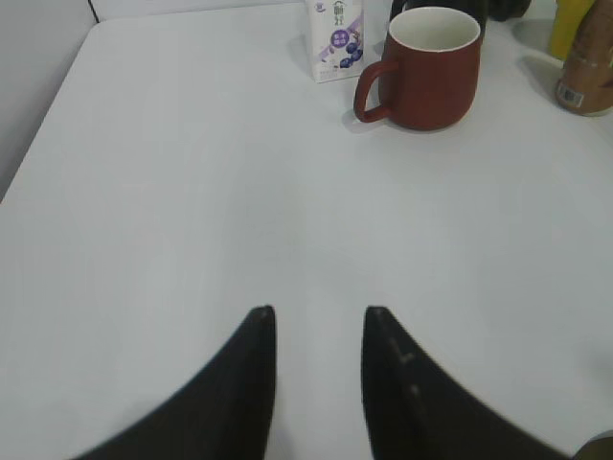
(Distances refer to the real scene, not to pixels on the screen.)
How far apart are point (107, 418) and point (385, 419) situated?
253 millimetres

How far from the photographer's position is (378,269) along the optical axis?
0.345m

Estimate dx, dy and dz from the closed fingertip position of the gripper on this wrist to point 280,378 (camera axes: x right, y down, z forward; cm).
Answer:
(-1.9, 6.8, 17.6)

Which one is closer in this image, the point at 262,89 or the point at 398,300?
the point at 398,300

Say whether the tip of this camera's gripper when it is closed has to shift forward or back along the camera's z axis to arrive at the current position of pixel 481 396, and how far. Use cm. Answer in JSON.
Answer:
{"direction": "forward", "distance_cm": 16.1}

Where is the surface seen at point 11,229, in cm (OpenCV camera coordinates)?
(-24.6, 1.3, 39.6)

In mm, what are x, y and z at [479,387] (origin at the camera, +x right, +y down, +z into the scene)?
(103, 104, 284)

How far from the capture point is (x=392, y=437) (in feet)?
0.276

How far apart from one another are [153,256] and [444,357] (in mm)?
224

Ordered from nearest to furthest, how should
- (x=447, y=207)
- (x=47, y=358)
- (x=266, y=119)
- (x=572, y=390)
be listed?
(x=572, y=390), (x=47, y=358), (x=447, y=207), (x=266, y=119)

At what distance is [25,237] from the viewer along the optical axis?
1.276 feet

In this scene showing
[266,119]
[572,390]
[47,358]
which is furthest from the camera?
[266,119]

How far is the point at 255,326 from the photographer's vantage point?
0.103 meters

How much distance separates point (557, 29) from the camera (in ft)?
1.629

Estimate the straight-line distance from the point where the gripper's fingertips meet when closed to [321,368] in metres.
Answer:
0.189

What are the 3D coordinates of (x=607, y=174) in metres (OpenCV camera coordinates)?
(0.248, -0.032, 0.392)

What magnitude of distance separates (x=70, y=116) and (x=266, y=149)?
22.2 centimetres

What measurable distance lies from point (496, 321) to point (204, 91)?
1.219ft

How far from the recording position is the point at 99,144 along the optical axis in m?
0.464

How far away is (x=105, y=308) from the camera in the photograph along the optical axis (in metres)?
0.339

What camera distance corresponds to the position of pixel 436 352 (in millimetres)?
300

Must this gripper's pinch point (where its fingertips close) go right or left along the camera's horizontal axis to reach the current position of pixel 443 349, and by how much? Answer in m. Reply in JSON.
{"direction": "right", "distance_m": 0.085}

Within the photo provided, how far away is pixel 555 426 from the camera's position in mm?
267

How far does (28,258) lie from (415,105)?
344 mm

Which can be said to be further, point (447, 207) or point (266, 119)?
point (266, 119)

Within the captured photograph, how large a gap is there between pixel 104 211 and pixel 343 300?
220 millimetres

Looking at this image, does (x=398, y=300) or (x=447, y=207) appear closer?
(x=398, y=300)
